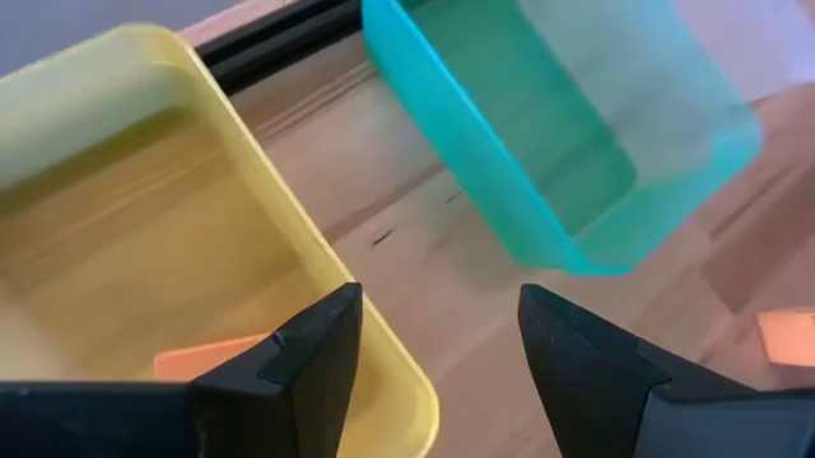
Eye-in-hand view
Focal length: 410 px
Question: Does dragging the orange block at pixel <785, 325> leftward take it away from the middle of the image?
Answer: no

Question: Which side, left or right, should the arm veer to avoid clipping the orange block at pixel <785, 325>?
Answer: left

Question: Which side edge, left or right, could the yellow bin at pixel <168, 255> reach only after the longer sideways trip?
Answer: right

